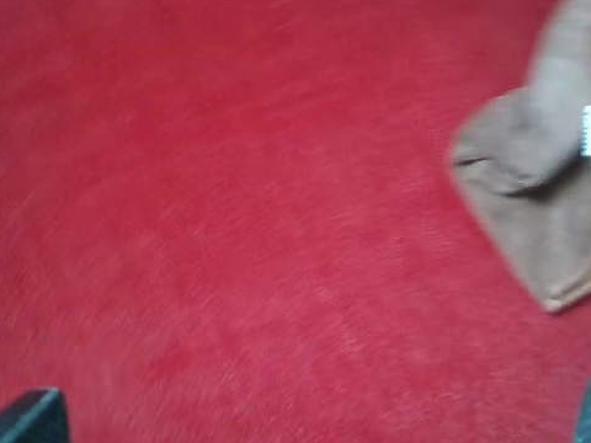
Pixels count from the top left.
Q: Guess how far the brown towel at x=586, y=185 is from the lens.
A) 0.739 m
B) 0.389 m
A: B
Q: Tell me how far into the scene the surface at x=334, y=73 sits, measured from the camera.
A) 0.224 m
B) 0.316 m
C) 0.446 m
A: C
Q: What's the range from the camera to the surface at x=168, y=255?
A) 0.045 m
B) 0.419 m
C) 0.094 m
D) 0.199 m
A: B
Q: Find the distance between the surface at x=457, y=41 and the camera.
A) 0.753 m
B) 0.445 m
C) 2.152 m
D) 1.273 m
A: B
